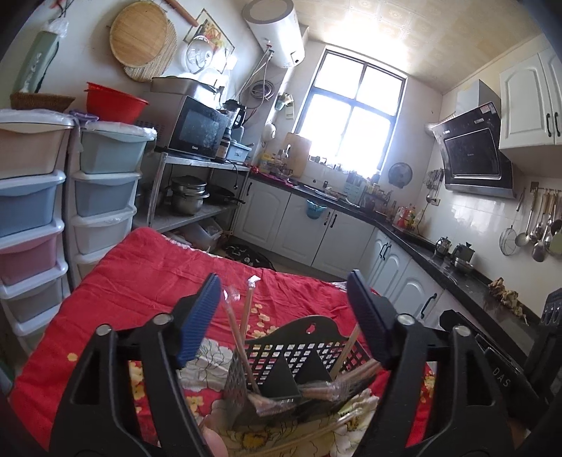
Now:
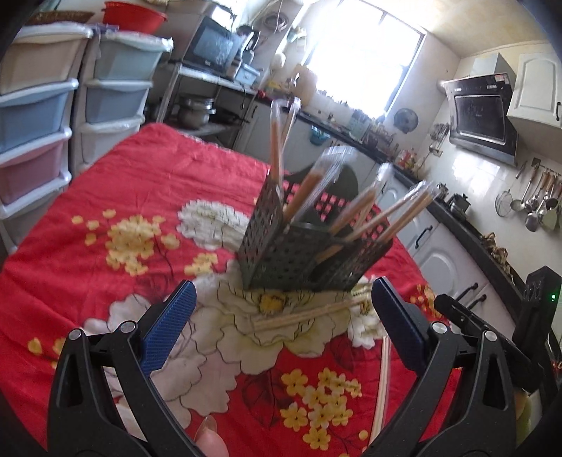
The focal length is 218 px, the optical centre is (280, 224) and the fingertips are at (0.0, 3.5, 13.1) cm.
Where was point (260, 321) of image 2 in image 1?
[243, 454]
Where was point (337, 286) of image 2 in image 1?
[322, 412]
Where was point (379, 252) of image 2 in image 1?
[366, 384]
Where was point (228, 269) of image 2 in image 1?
[213, 411]
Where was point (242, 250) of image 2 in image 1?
[226, 390]
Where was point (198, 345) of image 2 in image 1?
out of view
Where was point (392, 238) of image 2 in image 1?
[375, 373]
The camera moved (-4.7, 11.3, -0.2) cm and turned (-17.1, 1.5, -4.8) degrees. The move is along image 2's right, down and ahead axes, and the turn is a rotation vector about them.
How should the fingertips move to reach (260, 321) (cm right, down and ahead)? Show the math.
Match in image 1: (243, 454)
Lens distortion: too large to triangulate
Estimated depth: about 21.0 cm
Right of the camera: about -2.1 cm
Down from the camera: about 10.2 cm
From the fingertips = (right, down, depth) - fingertips = (-2.1, 10.2, 21.0) - (0.0, 3.5, 13.1) = (-2.1, 6.7, 7.9) cm
Is that point where the fingertips would close? no
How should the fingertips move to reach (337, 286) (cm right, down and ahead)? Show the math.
Match in image 1: (322, 412)
Lens distortion: too large to triangulate
Estimated depth: about 29.3 cm
Right of the camera: about 8.1 cm
Down from the camera: about 8.8 cm
From the fingertips = (right, down, depth) - fingertips = (8.1, 8.8, 29.3) - (0.0, 3.5, 13.1) = (8.1, 5.3, 16.2) cm
Is that point where the fingertips would close? no
